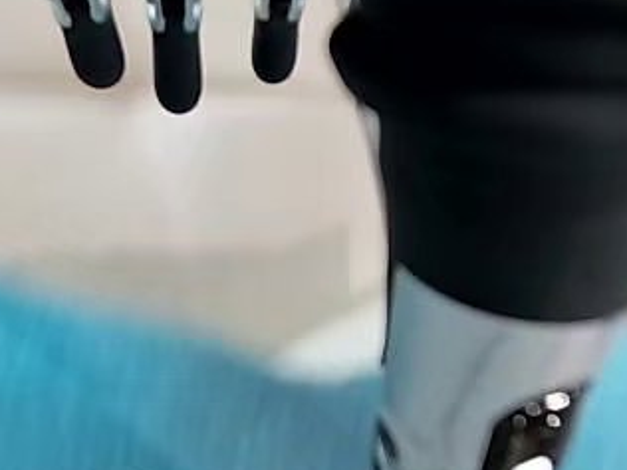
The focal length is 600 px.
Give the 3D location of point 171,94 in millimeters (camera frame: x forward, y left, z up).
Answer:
(172, 42, 42)

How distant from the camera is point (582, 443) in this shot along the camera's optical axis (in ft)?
0.477

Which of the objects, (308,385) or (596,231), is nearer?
(596,231)

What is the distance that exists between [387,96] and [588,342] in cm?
3.5

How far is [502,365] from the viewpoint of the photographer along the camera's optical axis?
0.072 m

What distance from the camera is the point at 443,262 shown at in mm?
68

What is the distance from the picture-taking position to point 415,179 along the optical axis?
65 millimetres

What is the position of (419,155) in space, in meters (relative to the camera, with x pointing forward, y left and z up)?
(0.062, -0.011, 0.008)

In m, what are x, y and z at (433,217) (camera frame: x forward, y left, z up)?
(0.066, -0.013, 0.002)

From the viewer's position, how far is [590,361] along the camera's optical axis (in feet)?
0.238

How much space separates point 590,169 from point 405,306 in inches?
1.08

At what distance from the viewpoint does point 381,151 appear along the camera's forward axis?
6.9cm

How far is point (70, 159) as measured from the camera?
286 mm

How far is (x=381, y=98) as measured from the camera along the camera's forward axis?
0.062m

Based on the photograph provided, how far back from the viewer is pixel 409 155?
0.063m

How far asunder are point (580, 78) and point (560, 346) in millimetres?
30

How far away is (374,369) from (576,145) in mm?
96

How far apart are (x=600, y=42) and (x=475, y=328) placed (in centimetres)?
3.2
